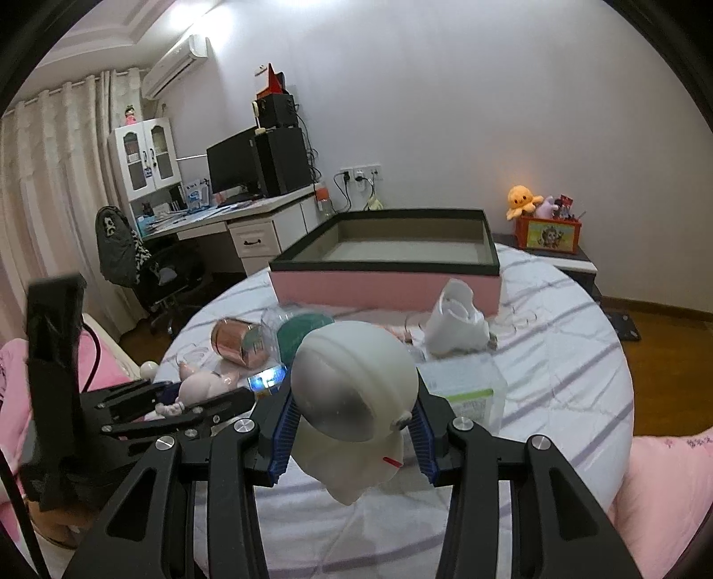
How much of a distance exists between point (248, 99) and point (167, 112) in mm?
1078

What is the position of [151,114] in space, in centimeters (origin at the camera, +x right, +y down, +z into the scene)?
(-193.6, -185.4, 162.9)

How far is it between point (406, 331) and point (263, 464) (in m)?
0.219

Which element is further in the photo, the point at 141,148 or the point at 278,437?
the point at 141,148

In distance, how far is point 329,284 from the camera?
12.60 inches

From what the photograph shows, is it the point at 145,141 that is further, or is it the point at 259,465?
the point at 145,141

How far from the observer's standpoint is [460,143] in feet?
3.661

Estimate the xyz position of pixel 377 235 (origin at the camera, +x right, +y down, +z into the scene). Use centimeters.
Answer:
(4.9, -13.0, 50.3)

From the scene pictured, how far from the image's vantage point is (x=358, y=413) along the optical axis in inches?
3.20

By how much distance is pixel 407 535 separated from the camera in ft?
0.357

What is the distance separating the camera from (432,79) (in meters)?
0.971

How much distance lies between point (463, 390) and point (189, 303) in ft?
7.416

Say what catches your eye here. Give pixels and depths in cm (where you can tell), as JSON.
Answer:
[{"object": "copper tin", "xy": [235, 340], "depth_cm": 24.1}, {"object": "green-lidded clear jar", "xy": [303, 332]}, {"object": "clear plastic box", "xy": [468, 392]}, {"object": "white crumpled cup", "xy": [454, 322], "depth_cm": 20.9}, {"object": "striped tablecloth", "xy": [556, 338], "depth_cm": 20.9}, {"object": "small blue packet", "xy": [267, 379], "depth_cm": 22.3}]

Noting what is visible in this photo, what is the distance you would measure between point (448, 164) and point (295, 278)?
1.241m

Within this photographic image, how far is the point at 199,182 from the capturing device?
1871 millimetres

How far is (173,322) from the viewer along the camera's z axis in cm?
177.5

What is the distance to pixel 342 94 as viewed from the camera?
1176 millimetres
